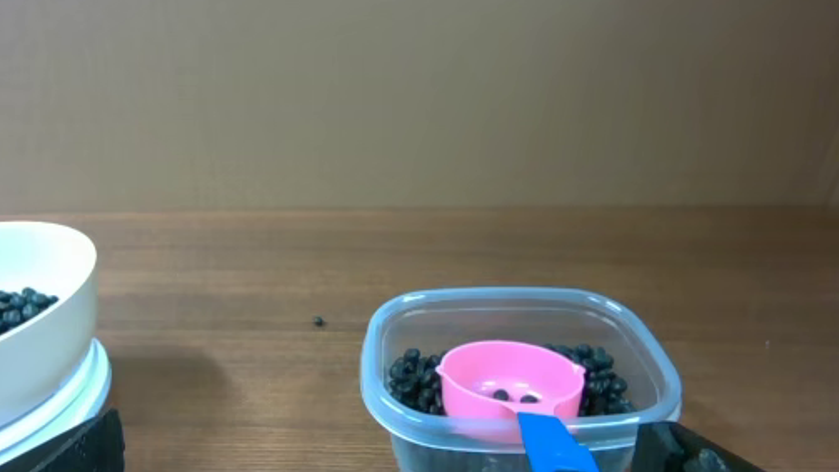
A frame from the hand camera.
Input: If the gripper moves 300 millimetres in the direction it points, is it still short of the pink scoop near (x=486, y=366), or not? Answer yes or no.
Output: No
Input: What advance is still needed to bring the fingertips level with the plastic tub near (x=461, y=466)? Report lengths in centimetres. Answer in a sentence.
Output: The axial distance from the jaws to the plastic tub near (x=461, y=466) is 12.3 centimetres.
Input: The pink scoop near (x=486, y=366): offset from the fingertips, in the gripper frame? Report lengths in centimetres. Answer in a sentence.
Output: In gripper coordinates, the offset from the fingertips to the pink scoop near (x=486, y=366) is 5.7 centimetres to the right, 12.4 centimetres down and 18.9 centimetres forward.
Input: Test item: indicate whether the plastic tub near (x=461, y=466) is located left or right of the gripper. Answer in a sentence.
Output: Relative to the end effector, the plastic tub near (x=461, y=466) falls on the right.
